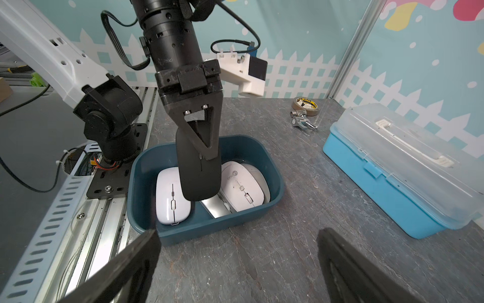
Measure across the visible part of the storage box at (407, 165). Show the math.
Physical size ~ 18.1 cm
Opposite edges: (383, 210), (427, 131)
Apparent size = sqrt((427 - 383)**2 + (210 - 131)**2) = 90 px
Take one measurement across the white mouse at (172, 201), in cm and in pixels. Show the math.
Physical size ~ 10.2 cm
Opposite edges: (172, 167), (173, 224)
Apparent size = sqrt((173 - 172)**2 + (224 - 167)**2) = 57 px
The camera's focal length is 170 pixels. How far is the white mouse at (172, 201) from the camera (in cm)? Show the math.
Depth = focal length * physical size / apparent size = 170 * 10.2 / 57 = 30.4 cm
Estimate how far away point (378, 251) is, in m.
0.302
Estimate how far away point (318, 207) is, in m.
0.347
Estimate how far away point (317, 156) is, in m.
0.458
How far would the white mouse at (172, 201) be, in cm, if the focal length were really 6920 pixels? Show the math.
Depth = focal length * physical size / apparent size = 6920 * 10.2 / 57 = 1238.3 cm
